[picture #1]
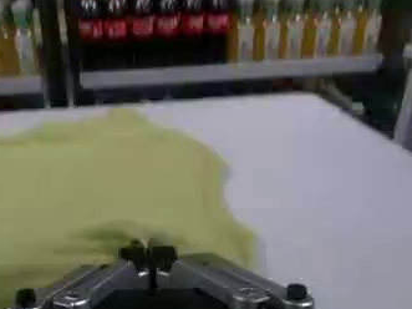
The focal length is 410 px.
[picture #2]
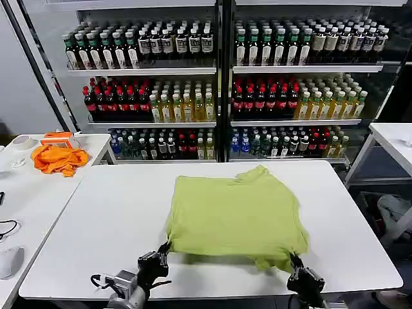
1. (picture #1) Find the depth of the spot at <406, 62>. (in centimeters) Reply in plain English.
The image puts the spot at <406, 62> at a depth of 123.8 centimeters.
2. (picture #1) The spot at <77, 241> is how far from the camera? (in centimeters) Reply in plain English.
The distance from the camera to the spot at <77, 241> is 35.5 centimeters.
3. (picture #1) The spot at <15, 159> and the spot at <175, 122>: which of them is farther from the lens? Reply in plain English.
Between the spot at <175, 122> and the spot at <15, 159>, the one that lies farther from the camera is the spot at <175, 122>.
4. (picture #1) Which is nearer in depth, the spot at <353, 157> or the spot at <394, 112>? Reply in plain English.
For the spot at <353, 157> versus the spot at <394, 112>, closer to the camera is the spot at <353, 157>.
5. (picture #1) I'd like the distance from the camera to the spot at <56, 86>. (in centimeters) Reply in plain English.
The spot at <56, 86> sits 106.5 centimeters from the camera.
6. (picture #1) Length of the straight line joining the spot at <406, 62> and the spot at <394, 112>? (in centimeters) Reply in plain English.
From the spot at <406, 62> to the spot at <394, 112> it is 14.4 centimeters.
